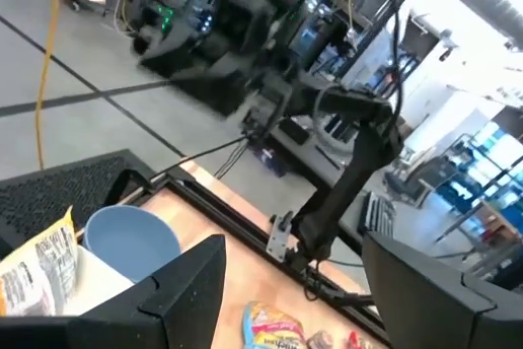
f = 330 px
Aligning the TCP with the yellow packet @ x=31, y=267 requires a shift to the left.
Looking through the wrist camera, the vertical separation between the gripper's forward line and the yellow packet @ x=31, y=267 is 0.13 metres down.
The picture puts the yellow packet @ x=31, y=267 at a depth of 0.33 metres.
